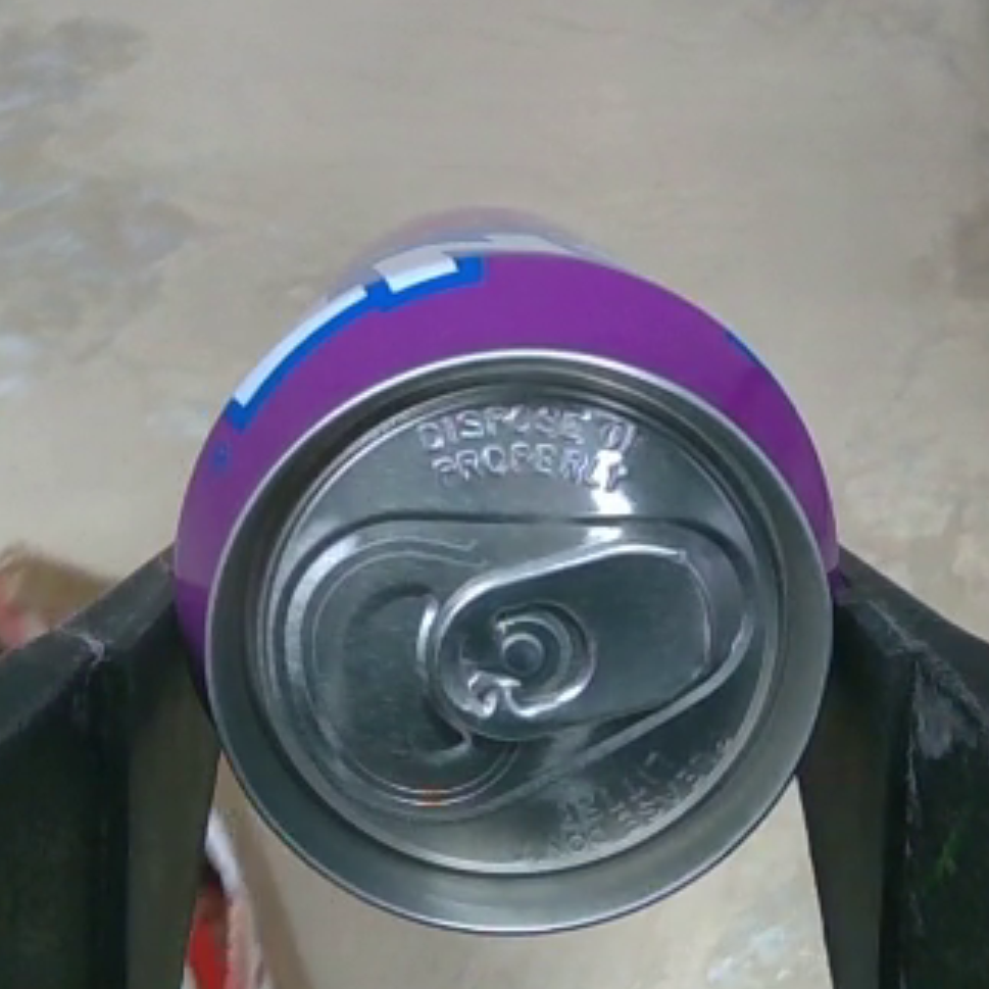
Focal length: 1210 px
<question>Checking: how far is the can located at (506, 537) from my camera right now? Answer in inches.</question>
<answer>4.2 inches.</answer>
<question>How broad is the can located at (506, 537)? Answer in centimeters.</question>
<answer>6.5 centimeters.</answer>
